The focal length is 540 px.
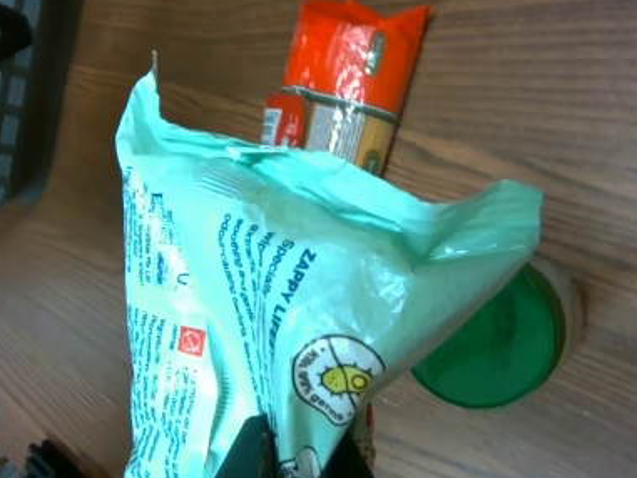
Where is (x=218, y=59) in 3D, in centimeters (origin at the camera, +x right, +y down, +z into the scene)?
(-7.8, -13.9, 42.1)

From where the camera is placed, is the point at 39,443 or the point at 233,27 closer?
the point at 233,27

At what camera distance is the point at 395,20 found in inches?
12.22

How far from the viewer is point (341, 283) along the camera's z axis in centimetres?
8.5

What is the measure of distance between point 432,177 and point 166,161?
23.8cm

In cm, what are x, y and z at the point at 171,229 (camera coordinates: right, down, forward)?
(-2.9, -0.2, 10.5)

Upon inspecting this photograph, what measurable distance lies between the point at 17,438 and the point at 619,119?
61.2cm

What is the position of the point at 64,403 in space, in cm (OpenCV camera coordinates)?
(-24.6, 15.9, 51.3)

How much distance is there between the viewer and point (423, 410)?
1.043 feet

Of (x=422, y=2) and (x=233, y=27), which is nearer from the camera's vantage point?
(x=422, y=2)

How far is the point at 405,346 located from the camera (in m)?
0.083

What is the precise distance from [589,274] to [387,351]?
9.04 inches

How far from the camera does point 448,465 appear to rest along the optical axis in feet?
1.011

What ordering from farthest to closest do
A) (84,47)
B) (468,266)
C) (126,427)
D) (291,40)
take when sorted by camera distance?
(84,47), (126,427), (291,40), (468,266)

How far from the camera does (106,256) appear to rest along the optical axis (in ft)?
1.595

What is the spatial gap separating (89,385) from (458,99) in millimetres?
405

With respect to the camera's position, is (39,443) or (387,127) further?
(39,443)

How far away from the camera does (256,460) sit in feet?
0.245

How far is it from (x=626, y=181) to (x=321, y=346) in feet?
0.795

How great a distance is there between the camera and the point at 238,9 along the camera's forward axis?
41.2cm

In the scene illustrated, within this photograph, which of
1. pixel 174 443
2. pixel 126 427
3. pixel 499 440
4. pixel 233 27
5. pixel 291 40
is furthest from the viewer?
pixel 126 427

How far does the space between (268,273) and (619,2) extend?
0.896 ft

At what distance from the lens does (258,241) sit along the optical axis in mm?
91
